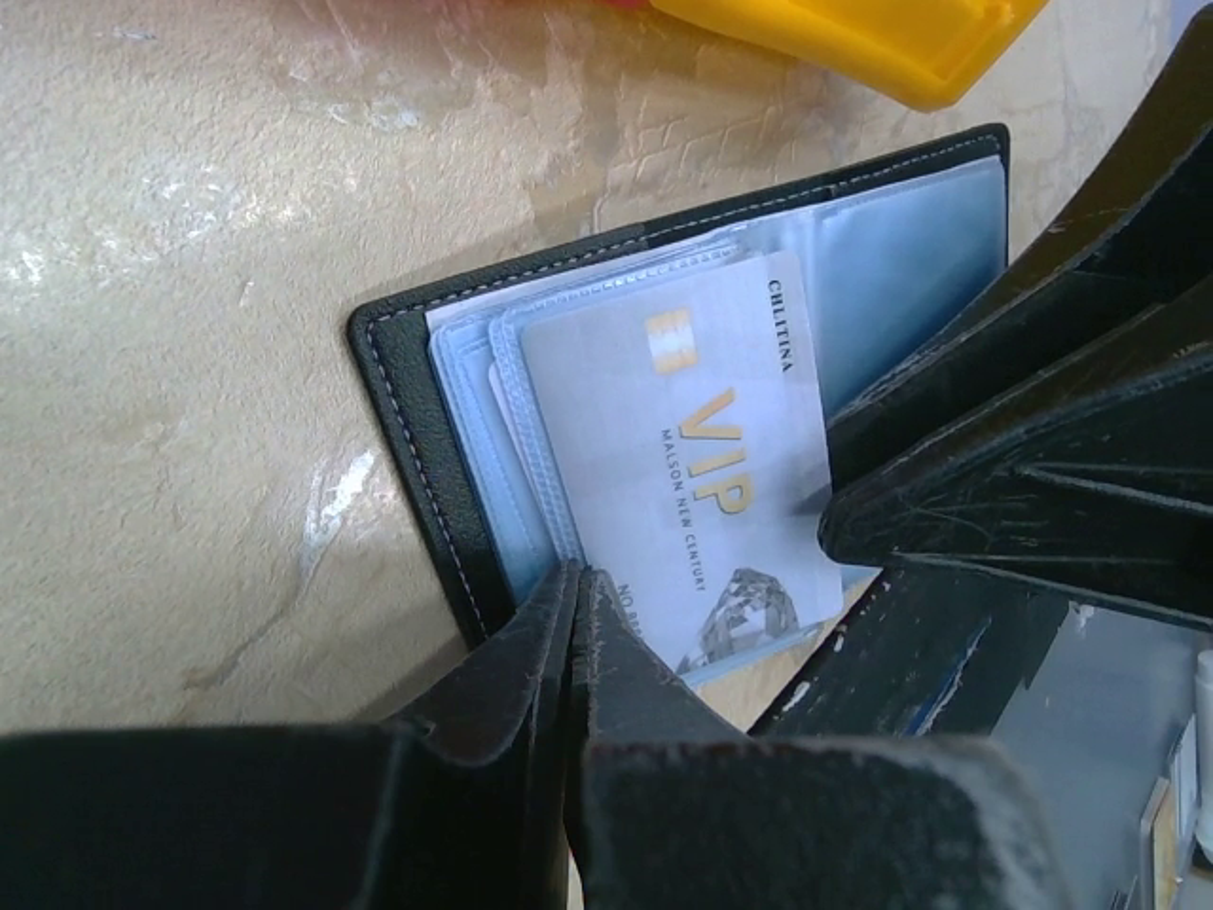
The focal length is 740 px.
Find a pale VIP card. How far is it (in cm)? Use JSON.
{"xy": [675, 389], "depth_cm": 13.7}
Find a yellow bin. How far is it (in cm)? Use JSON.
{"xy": [920, 52], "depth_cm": 17.9}
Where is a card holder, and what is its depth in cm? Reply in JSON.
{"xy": [389, 330], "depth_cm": 12.1}
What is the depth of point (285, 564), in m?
0.12
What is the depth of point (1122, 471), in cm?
12.7
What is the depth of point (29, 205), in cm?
9.4
